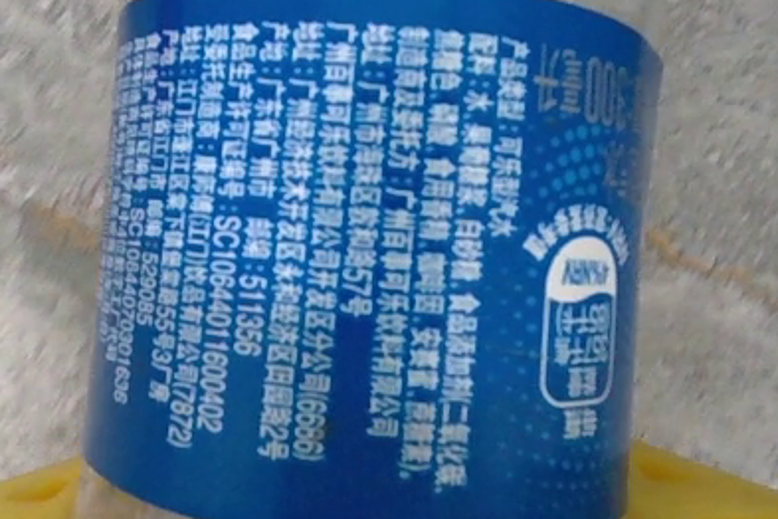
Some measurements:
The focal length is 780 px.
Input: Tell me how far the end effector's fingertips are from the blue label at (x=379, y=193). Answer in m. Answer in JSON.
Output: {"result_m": 0.048}
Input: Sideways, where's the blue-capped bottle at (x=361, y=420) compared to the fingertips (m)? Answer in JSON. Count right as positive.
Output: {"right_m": 0.001}
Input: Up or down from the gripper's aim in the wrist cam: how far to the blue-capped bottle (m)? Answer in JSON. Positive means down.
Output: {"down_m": -0.030}
